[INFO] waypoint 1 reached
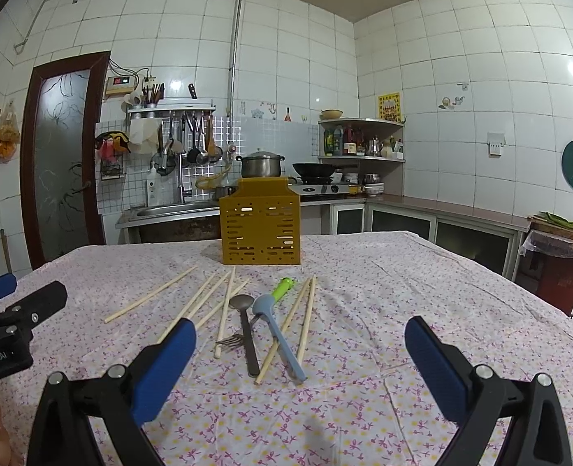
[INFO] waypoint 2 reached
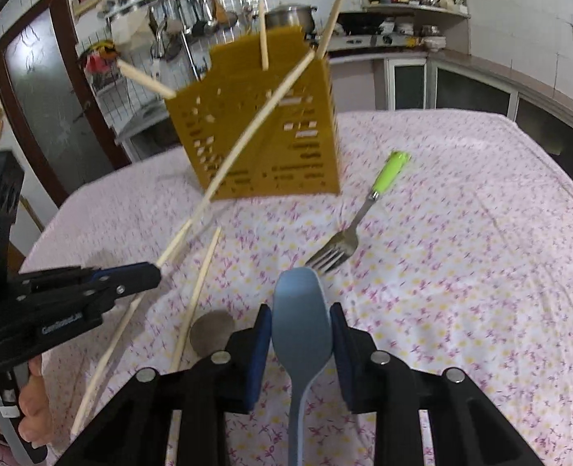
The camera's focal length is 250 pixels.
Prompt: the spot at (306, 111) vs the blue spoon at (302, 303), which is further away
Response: spot at (306, 111)

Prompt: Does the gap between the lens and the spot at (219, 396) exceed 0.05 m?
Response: Yes

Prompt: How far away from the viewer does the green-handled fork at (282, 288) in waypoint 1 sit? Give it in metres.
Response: 0.364

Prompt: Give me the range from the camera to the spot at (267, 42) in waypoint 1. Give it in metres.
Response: 1.669

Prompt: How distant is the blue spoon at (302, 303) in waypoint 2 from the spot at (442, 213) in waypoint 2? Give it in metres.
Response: 0.160

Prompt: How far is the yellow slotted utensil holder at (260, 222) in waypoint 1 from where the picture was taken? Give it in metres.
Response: 0.472

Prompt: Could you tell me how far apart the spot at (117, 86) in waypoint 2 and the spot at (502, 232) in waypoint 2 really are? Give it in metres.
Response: 1.635

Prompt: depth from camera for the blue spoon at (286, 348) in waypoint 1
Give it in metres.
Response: 0.227

